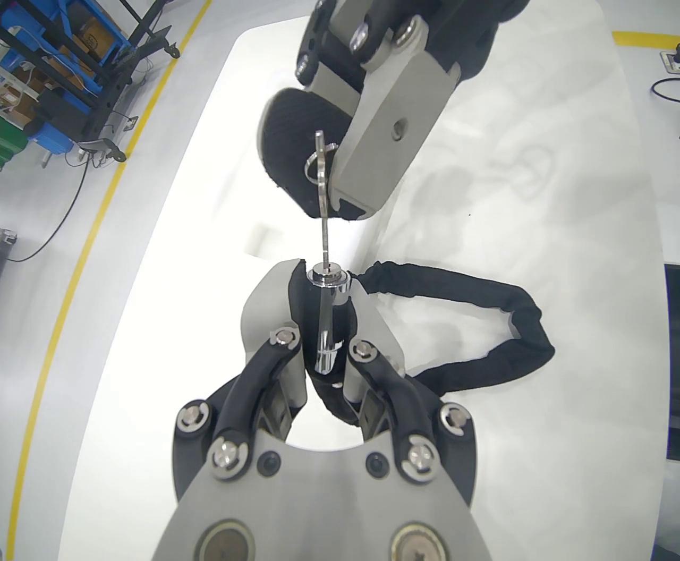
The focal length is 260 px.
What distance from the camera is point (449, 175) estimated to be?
280mm

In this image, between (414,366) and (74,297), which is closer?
(414,366)

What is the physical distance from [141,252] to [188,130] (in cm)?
78.2

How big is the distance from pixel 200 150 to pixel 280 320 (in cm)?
42.6

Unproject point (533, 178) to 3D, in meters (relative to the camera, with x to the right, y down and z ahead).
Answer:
(0.216, -0.111, 0.253)

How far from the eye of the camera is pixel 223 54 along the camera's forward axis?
63.26 inches

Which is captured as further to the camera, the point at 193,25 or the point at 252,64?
the point at 193,25

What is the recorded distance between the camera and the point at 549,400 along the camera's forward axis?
20.0 centimetres

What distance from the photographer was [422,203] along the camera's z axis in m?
0.278

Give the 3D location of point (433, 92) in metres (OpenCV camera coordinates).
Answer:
(0.031, -0.056, 0.071)

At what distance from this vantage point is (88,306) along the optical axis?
134.0 centimetres

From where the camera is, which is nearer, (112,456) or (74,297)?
(112,456)

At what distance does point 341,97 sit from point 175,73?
2.475m

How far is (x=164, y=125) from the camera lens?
5.208 ft

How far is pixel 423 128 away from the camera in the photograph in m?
0.077

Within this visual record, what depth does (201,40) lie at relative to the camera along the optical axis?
1.784 m

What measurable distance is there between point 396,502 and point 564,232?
29.4 cm
